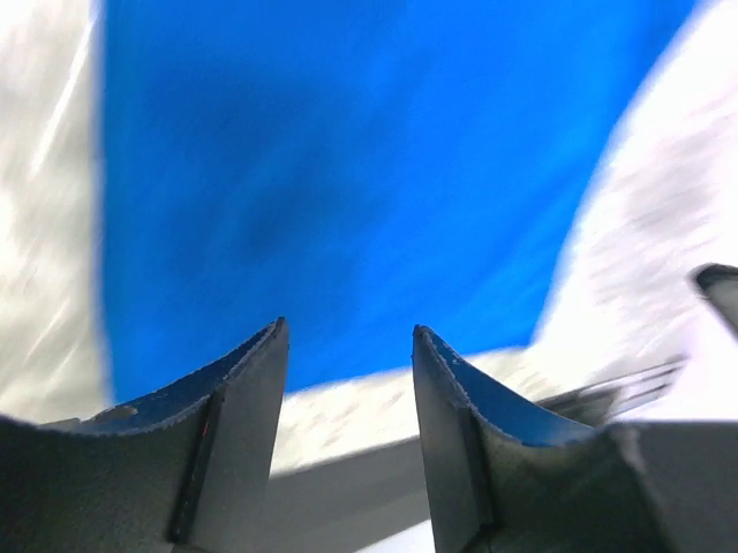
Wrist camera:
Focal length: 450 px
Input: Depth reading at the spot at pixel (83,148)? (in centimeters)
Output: 15.6
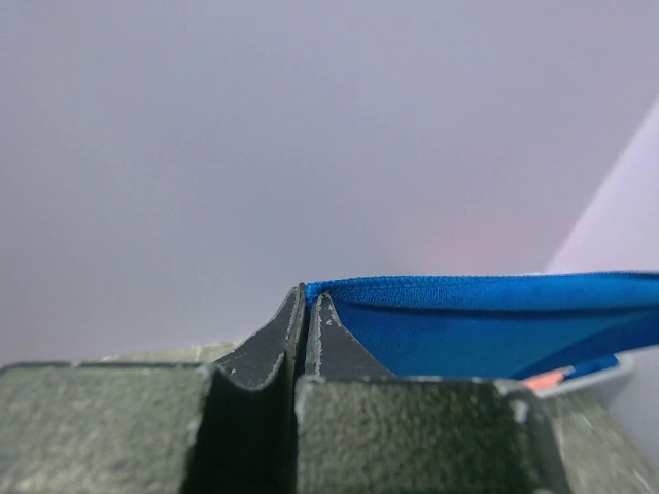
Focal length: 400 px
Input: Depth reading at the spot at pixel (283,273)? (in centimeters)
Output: 72.6
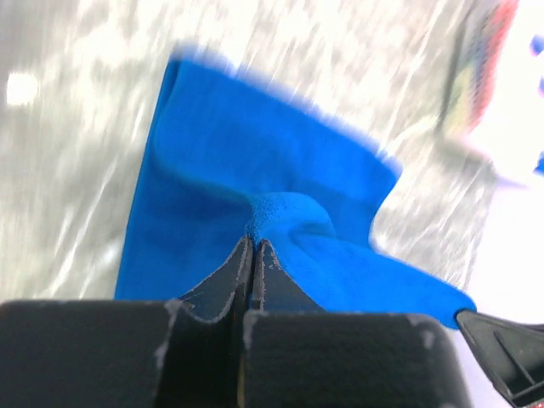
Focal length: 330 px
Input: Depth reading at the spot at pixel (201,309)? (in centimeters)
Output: 7.2
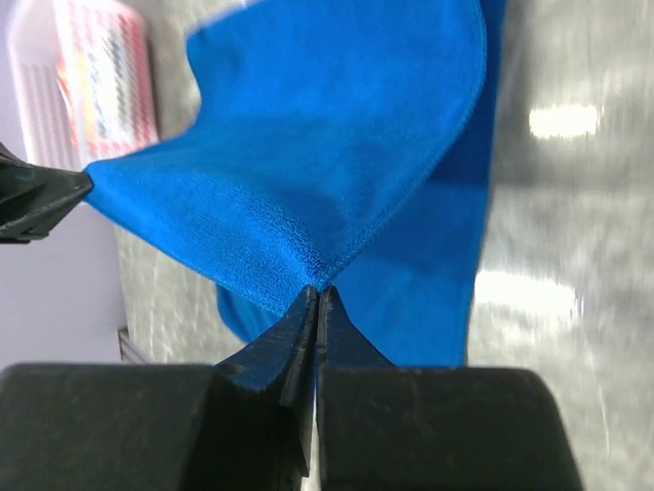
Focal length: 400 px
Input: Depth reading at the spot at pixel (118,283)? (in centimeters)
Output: 80.4
